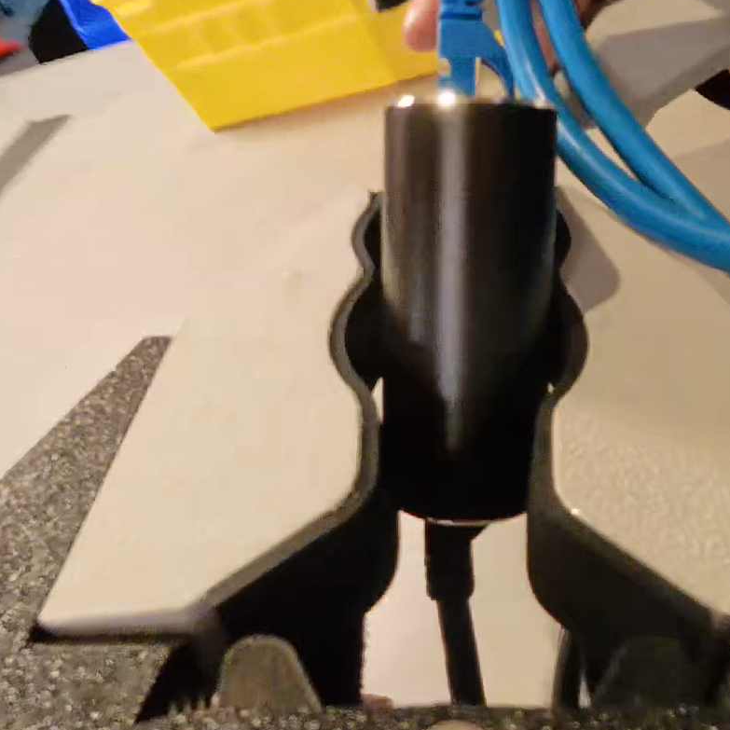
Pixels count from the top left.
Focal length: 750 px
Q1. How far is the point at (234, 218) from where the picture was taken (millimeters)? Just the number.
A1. 409

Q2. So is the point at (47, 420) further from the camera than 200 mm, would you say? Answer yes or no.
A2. yes

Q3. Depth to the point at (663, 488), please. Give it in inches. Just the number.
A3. 2.9

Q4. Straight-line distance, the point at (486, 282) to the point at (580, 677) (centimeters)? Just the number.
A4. 14.4

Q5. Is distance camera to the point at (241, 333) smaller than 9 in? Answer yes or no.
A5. yes

